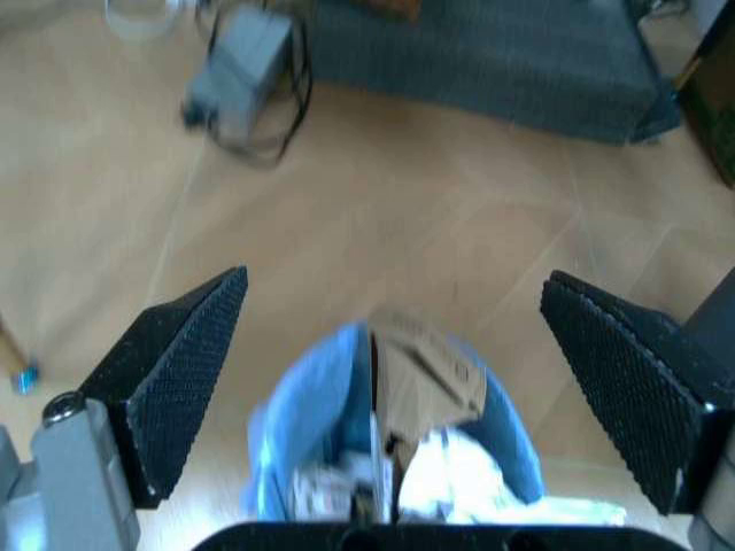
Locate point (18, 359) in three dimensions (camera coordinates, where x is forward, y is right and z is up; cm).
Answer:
(47.8, -45.1, -7.9)

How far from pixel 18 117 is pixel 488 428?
930mm

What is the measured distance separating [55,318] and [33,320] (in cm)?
2.9

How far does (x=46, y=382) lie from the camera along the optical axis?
51.4cm

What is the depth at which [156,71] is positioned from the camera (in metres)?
0.802

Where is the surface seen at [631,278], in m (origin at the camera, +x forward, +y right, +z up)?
(0.715, 0.522, 0.001)

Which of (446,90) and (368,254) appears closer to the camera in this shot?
(368,254)

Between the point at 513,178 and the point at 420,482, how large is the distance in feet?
2.083

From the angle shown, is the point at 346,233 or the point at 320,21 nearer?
the point at 346,233

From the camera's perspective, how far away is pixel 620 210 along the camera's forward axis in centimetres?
78.6

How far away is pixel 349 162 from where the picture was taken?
0.749 m

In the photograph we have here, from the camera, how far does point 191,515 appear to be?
46.6 cm

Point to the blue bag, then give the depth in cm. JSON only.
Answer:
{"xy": [302, 404], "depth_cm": 33.3}

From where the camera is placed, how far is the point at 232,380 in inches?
21.36

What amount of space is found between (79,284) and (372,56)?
64.4cm

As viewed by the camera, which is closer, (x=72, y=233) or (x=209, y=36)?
(x=72, y=233)

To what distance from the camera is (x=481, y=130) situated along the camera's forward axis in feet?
2.747

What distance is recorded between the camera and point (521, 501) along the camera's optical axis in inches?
12.42
